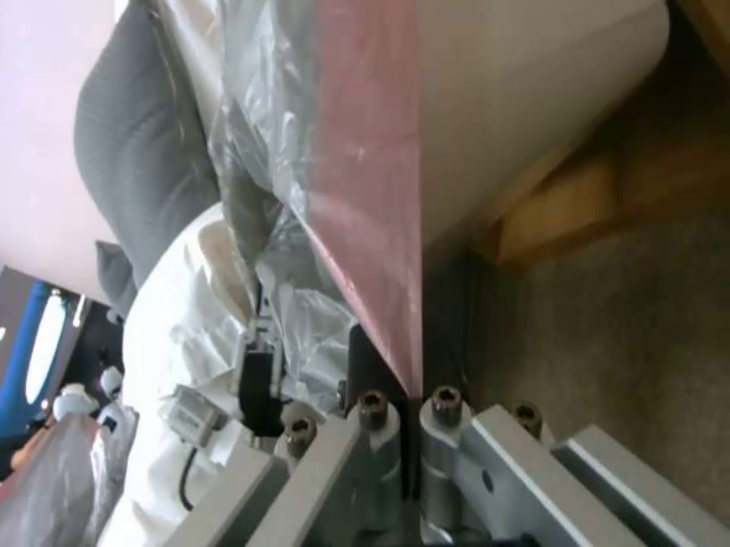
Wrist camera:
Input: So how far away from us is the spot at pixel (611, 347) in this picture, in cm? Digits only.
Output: 53.7
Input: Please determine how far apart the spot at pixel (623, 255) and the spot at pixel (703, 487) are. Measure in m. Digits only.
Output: 0.243
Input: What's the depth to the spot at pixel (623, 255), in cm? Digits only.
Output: 55.1
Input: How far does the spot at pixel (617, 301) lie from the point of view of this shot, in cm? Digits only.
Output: 54.5
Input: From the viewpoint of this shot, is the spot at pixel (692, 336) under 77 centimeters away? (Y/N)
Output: Y
